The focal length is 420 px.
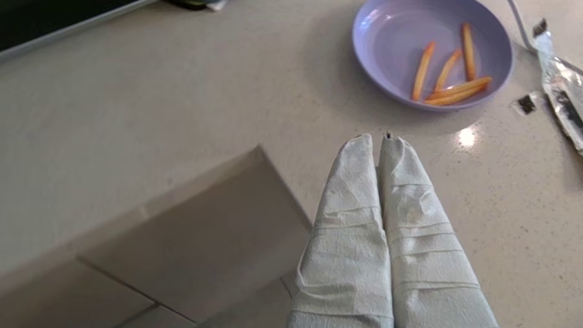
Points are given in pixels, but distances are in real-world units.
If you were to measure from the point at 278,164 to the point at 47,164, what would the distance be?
23.5 centimetres

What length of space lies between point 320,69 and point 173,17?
0.644 ft

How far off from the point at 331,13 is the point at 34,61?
1.161 feet

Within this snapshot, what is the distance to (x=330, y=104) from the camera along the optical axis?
0.480 meters

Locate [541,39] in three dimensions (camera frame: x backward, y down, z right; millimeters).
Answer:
(-503, -160, 319)

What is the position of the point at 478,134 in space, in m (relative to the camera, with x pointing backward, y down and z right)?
(-0.458, -0.034, 0.214)

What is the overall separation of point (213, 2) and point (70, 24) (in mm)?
161

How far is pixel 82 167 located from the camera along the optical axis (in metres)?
0.448

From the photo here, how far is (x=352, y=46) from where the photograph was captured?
517 millimetres

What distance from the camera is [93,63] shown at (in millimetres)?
505

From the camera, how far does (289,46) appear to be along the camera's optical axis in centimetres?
51.7

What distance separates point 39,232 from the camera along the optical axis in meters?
0.419

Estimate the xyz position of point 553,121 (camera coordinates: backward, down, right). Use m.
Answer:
(-0.461, -0.051, 0.308)

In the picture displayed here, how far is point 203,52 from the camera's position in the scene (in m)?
0.512

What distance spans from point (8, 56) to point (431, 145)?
0.468 metres

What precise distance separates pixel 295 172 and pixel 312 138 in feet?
0.147

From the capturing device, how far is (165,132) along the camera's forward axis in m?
0.466

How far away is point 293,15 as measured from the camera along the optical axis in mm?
538
